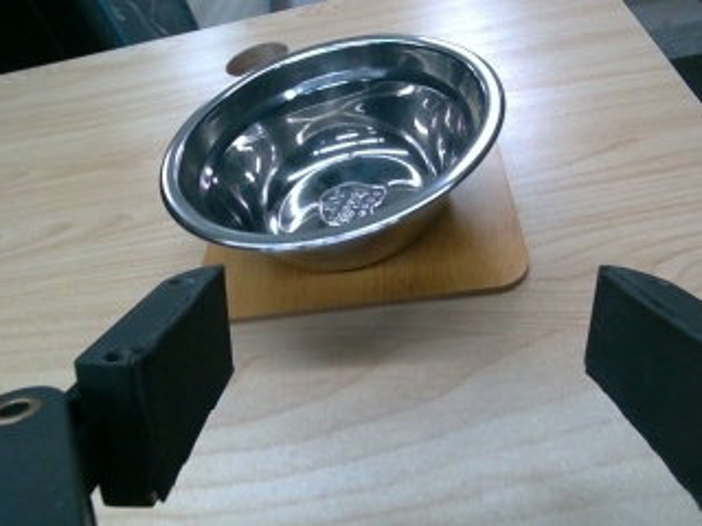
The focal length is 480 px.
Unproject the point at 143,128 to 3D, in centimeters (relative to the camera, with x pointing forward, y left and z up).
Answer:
(33.3, 14.3, 9.3)

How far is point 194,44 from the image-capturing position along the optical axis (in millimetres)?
415

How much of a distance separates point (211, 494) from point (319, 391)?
0.047m

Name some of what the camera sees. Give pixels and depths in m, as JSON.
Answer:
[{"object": "shiny steel bowl", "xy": [332, 143], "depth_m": 0.239}, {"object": "small square wooden coaster", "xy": [455, 257], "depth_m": 0.187}]

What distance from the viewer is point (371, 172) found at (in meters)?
0.230

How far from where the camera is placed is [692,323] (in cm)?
7.0

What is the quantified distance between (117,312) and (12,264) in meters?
0.094

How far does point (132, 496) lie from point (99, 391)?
0.057ft

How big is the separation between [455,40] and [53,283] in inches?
10.87

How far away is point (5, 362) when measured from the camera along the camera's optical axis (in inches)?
8.56

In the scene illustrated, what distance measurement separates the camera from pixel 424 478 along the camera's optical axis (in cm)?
14.1

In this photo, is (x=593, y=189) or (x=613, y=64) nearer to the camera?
(x=593, y=189)

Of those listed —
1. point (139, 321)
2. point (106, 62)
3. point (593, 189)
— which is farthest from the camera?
point (106, 62)

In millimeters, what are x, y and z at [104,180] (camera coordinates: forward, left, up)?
(300, 153, 51)

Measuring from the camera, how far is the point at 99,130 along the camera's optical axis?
0.348 metres

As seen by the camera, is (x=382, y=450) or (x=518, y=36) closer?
(x=382, y=450)

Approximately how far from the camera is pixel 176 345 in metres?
0.076

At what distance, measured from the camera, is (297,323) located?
0.190 m
